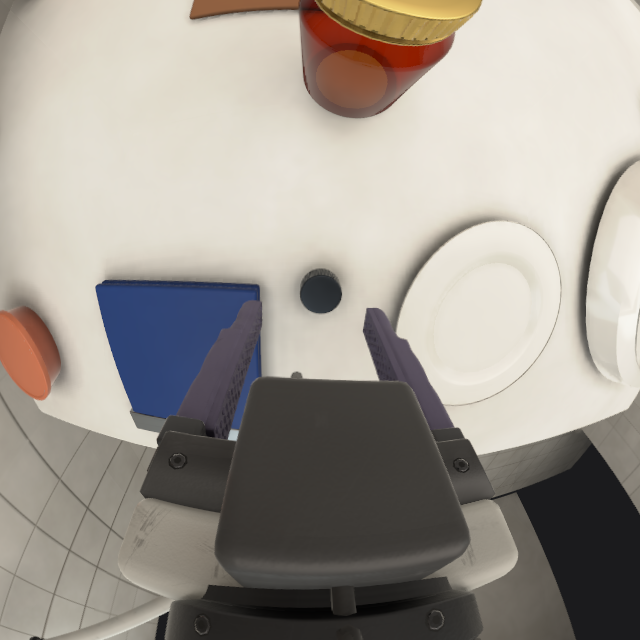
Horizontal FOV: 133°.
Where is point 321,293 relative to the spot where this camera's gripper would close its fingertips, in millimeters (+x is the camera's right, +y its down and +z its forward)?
(5, -18, 36)

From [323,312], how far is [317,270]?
0.107 feet

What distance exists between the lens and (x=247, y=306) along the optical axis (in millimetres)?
152

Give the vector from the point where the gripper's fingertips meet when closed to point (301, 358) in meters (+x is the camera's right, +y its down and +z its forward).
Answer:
(-0.013, 0.038, 0.083)

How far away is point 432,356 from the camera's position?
245 mm

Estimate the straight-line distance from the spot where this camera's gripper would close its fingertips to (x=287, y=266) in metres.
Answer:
0.06

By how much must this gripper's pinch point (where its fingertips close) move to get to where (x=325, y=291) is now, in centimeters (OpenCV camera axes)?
(0.8, -1.9, 3.6)

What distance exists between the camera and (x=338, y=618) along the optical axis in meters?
0.02

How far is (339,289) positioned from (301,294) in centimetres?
2.9

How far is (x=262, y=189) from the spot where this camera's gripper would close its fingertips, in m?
0.10

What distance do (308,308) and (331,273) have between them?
32 mm

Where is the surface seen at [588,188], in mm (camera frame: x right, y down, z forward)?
(294, -144, 173)

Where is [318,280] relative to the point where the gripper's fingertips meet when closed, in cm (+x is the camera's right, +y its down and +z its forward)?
(0.3, -2.7, 3.2)

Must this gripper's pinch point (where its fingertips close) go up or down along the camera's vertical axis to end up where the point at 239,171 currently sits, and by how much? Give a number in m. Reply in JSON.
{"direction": "up", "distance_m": 0.108}

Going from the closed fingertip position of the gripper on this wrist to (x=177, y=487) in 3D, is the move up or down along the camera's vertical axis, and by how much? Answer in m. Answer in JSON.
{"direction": "down", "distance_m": 0.037}

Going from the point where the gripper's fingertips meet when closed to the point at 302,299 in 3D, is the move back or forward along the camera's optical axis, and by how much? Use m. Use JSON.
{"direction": "forward", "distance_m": 0.038}

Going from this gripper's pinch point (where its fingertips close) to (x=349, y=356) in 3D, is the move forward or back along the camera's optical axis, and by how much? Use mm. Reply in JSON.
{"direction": "forward", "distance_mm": 84}

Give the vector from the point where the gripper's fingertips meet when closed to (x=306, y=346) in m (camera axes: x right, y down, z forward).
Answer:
(-0.008, 0.026, 0.078)

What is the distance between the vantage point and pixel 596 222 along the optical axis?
0.19 meters

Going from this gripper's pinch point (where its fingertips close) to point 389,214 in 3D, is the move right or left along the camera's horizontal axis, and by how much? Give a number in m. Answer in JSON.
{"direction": "right", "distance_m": 0.057}
